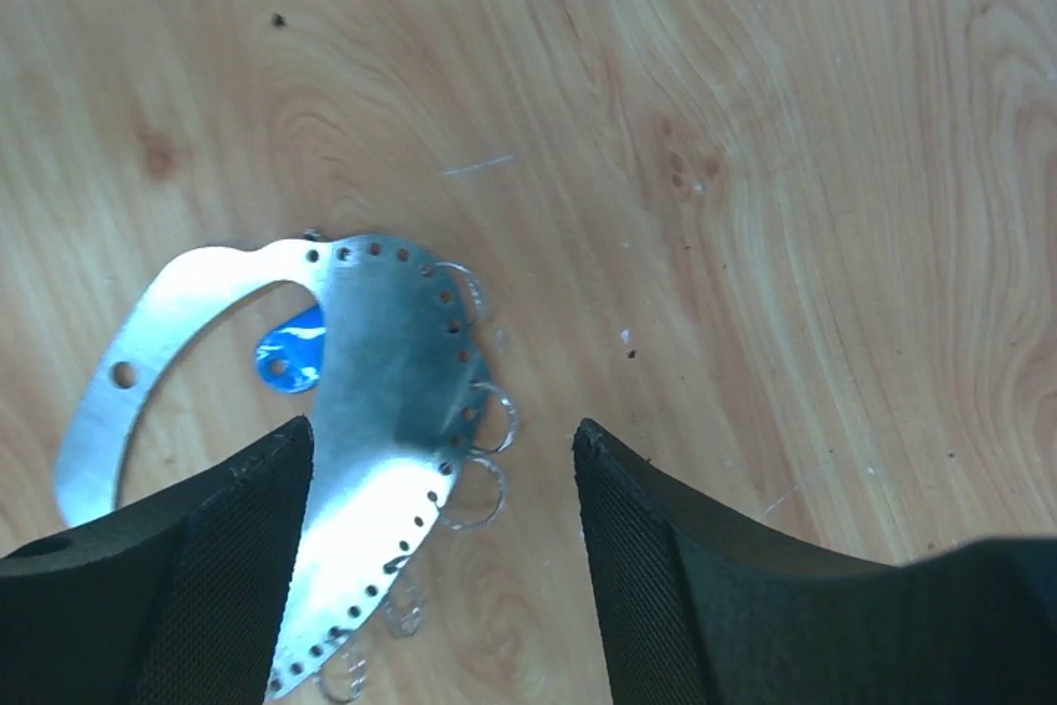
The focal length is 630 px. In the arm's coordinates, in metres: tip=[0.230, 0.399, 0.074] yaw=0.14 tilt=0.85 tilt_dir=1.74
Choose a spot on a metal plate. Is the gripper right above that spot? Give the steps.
Metal plate: at (397, 404)
Going straight down, the gripper lands at: (454, 406)
Offset right in the image ≈ -0.019 m
Offset up in the image ≈ 0.001 m
Image right, in the arm's axes = (cos(yaw), sin(yaw)) = (cos(0.14), sin(0.14)) = (0.990, 0.140)
Image up, in the arm's axes = (-sin(yaw), cos(yaw)) = (-0.140, 0.990)
Move = offset right · image right + offset up · image up = -0.019 · (0.990, 0.140) + 0.001 · (-0.140, 0.990) = (-0.019, -0.002) m
New position = tip + move = (0.230, 0.399) + (-0.019, -0.002) = (0.211, 0.397) m
Distance to move = √((-0.019)² + (-0.002)²) = 0.019 m
Lined up (within 0.02 m)? 0.019 < 0.02, so yes
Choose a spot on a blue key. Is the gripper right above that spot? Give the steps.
Blue key: at (288, 348)
Going straight down, the gripper lands at: (454, 406)
Offset right in the image ≈ -0.054 m
Offset up in the image ≈ 0.019 m
Image right, in the arm's axes = (cos(yaw), sin(yaw)) = (cos(0.14), sin(0.14)) = (0.990, 0.140)
Image up, in the arm's axes = (-sin(yaw), cos(yaw)) = (-0.140, 0.990)
Move = offset right · image right + offset up · image up = -0.054 · (0.990, 0.140) + 0.019 · (-0.140, 0.990) = (-0.056, 0.011) m
New position = tip + move = (0.230, 0.399) + (-0.056, 0.011) = (0.174, 0.410) m
Distance to move = √((-0.056)² + 0.011²) = 0.057 m
Lined up (within 0.02 m)? 0.057 ≥ 0.02, so no
